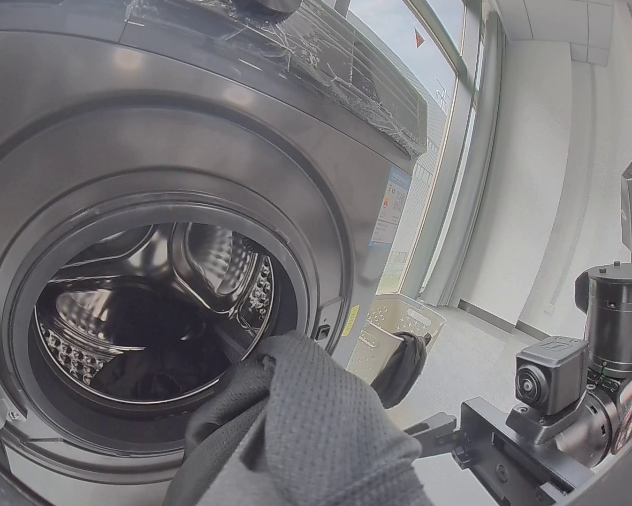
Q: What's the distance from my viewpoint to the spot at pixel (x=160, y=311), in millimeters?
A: 468 millimeters
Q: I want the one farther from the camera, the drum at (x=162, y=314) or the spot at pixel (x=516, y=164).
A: the spot at pixel (x=516, y=164)
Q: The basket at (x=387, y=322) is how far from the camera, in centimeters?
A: 102.1 centimeters
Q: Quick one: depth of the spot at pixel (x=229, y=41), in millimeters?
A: 132 millimeters
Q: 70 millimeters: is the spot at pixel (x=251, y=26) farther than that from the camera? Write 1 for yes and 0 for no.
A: 1
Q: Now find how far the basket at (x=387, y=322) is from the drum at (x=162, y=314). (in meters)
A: 0.865 meters
